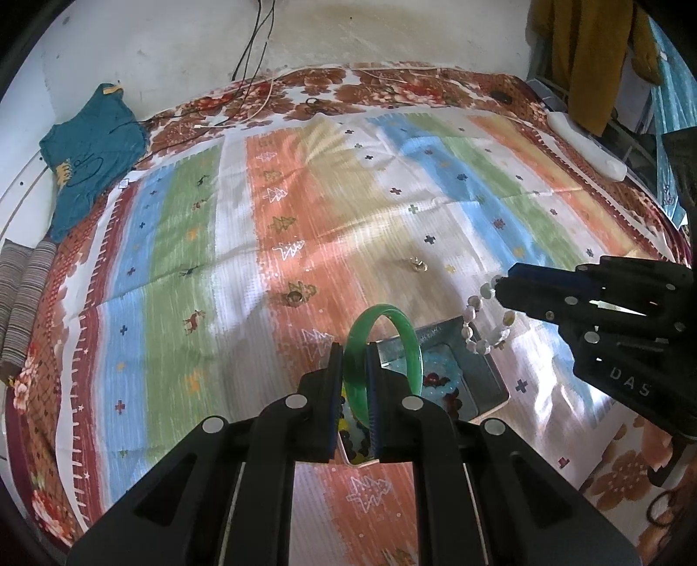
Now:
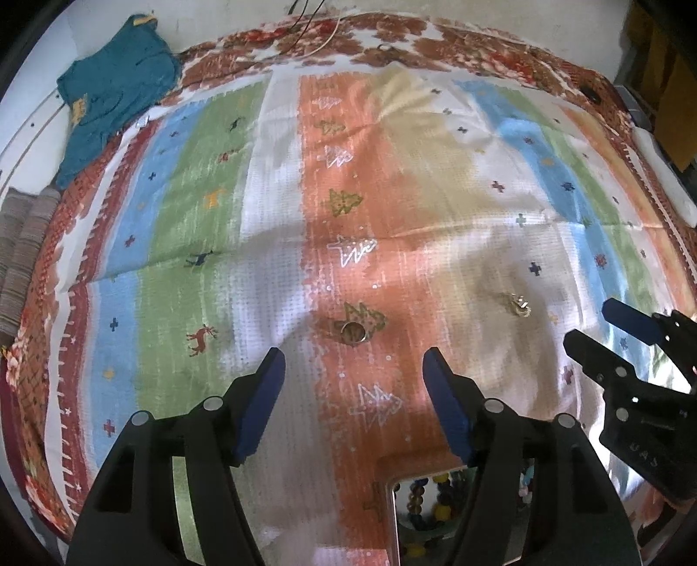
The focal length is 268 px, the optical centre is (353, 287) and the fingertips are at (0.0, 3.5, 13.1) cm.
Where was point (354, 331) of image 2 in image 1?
[295, 296]
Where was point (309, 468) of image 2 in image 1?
[273, 389]
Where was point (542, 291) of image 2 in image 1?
[437, 252]
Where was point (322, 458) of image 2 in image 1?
[281, 381]
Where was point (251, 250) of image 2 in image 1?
[223, 260]
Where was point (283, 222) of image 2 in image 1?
[244, 242]
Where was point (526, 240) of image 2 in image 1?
[419, 221]
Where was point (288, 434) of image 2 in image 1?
[257, 370]
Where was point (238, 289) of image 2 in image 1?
[218, 283]
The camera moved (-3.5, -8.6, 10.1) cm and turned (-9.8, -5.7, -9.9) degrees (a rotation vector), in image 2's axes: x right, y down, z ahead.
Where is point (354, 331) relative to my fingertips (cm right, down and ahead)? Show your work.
Same point in image 1: (295, 296)
Lens distortion: small
Corrected for the turn = (295, 296) rotated by (9.8, 5.7, 9.9) degrees = (325, 243)
Shift in y = 243 - 331 = -88 px
Pixels from centre = 243 - 287 = -44 px
Depth = (focal length * move down - pixels from centre * move ahead) / shift = (268 * (-8.6) - (-44) * 10.1) / (-88) = (-2304.8 - (-444.4)) / (-88) = -1860.4 / (-88) = 21.1 cm
Right of the camera = (x - centre x) * depth / focal length = (354 - 353) * 21.1 / 268 = 0.1 cm
Down from the camera = (y - centre y) * depth / focal length = (331 - 287) * 21.1 / 268 = 3.5 cm
From the fingertips = (right, down, depth) - fingertips = (0.1, 3.5, 21.1) - (0.0, 3.5, 13.1) = (0.1, 0.0, 8.0) cm
Between the fingers? no
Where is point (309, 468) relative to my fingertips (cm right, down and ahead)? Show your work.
Same point in image 1: (273, 389)
Lens distortion: too large to triangulate
Depth by eye ≈ 16.4 cm
Right of the camera ≈ -3.3 cm
Down from the camera ≈ 13.5 cm
From the fingertips = (right, down, depth) - fingertips = (-3.3, 13.5, 16.4) - (0.0, 3.5, 13.1) = (-3.3, 10.0, 3.3) cm
Between the fingers? no
